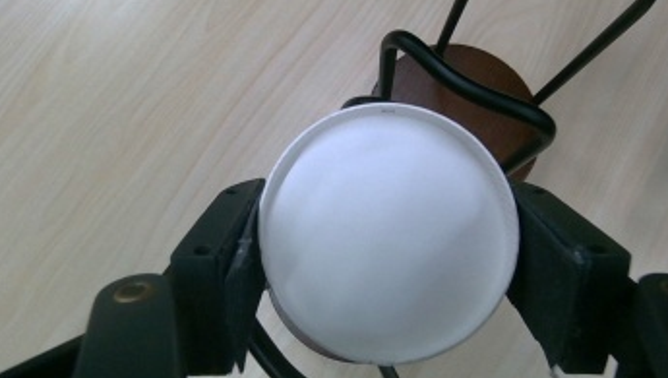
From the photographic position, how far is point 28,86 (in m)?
0.280

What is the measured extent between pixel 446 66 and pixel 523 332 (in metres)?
0.175

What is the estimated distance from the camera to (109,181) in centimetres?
26.5

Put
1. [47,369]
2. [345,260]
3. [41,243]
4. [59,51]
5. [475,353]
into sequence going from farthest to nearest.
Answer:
[59,51] > [41,243] > [475,353] > [345,260] > [47,369]

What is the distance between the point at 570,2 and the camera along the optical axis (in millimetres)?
282

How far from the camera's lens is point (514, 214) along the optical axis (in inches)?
3.29

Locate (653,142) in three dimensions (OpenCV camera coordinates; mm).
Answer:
(202, -29, 259)

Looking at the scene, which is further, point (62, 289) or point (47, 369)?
point (62, 289)

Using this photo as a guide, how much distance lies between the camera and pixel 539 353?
23.6 cm

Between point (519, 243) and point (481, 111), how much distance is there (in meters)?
0.185

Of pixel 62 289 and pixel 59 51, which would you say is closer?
pixel 62 289

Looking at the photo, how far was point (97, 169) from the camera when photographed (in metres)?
0.267

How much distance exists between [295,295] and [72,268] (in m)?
0.229

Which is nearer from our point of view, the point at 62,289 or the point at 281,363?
the point at 281,363

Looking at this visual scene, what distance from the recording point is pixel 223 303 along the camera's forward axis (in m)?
0.071

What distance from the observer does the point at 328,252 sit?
0.084 metres

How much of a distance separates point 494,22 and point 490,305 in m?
0.253

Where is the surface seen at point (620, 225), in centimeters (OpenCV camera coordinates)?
(17.3, 2.2, 24.9)

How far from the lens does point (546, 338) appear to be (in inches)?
3.08

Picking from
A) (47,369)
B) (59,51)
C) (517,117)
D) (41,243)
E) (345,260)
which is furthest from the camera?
(59,51)

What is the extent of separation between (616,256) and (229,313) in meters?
0.065

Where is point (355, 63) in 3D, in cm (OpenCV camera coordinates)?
(1.4, -8.3, 27.7)

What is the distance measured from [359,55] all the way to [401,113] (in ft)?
0.674
